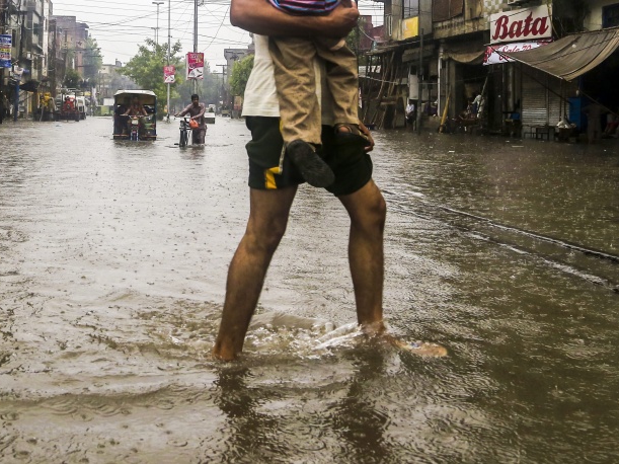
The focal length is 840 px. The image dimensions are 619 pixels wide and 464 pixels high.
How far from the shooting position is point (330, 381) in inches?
98.1

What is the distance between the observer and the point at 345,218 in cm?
663

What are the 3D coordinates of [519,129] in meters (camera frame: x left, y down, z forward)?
(-7.28, -3.57, 29.06)

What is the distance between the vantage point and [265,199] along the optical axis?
2.67 meters

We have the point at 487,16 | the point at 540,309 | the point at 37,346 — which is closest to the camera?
the point at 37,346

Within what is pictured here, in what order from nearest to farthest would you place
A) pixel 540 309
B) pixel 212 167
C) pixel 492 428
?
1. pixel 492 428
2. pixel 540 309
3. pixel 212 167

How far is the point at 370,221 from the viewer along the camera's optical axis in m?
2.89

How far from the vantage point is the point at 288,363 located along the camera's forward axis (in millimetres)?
2689

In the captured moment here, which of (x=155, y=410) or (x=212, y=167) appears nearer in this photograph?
(x=155, y=410)

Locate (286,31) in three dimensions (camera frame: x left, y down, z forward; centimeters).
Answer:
(7, -63, 264)

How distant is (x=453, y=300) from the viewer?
3.70m

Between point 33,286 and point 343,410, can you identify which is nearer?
point 343,410

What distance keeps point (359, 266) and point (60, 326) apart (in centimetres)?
115

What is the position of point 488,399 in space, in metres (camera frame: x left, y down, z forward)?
(-0.50, 0.47, 2.34)

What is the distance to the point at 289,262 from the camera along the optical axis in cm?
466

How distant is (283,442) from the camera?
202cm

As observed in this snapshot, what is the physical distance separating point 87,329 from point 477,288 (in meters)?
1.82

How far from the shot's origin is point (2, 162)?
12.8m

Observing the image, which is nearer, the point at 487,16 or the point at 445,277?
the point at 445,277

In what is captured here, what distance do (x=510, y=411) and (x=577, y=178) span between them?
8.64 m

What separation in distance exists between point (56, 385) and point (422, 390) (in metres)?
1.06

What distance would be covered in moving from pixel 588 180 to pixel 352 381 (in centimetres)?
828

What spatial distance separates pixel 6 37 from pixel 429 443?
4911cm
